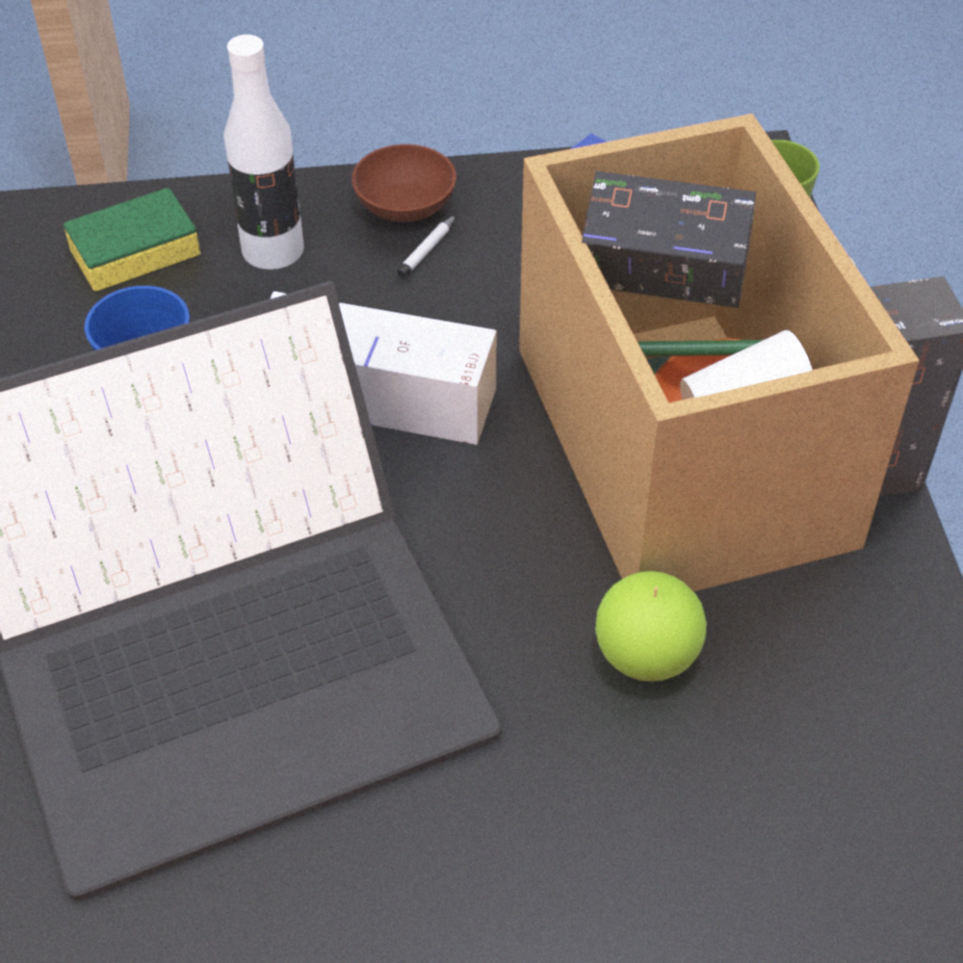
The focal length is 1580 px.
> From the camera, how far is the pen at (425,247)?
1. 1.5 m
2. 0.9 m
1
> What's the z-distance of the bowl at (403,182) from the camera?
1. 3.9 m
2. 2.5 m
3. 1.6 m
3
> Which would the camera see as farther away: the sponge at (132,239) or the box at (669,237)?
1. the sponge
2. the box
1
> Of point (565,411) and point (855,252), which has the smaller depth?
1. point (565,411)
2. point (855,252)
1
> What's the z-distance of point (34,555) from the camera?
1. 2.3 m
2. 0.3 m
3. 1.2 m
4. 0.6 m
3
